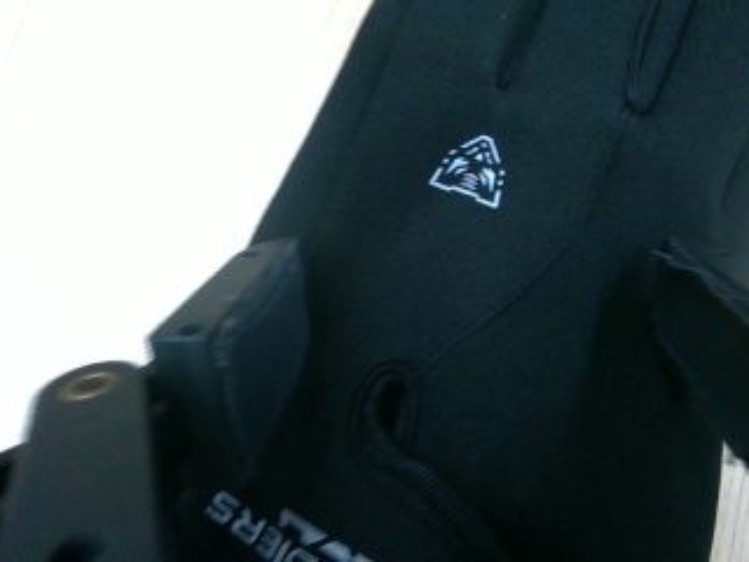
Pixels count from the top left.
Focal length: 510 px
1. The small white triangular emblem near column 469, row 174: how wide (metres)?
0.013 m.
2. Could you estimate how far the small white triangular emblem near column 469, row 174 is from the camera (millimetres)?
103 mm.
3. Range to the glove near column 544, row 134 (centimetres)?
10.5 cm.
